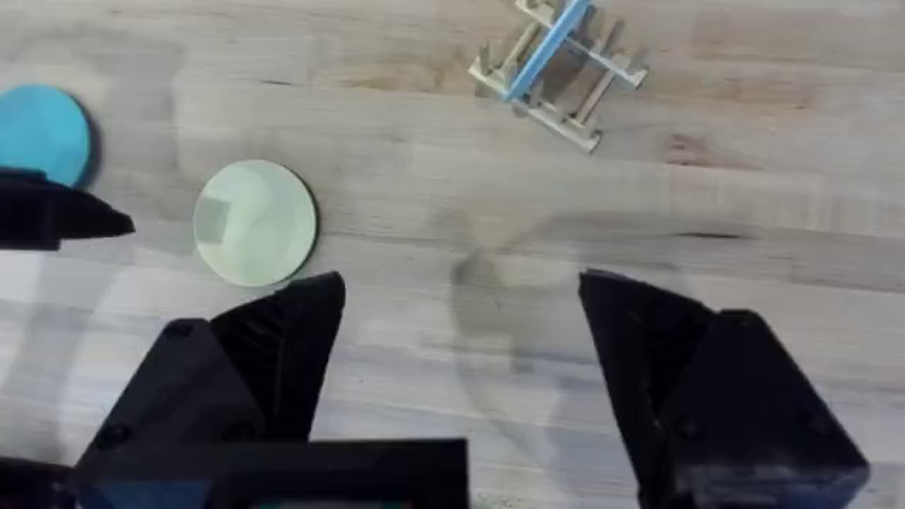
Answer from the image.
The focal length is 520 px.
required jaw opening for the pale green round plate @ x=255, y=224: 11.7 cm.
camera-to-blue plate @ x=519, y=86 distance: 37.0 cm.
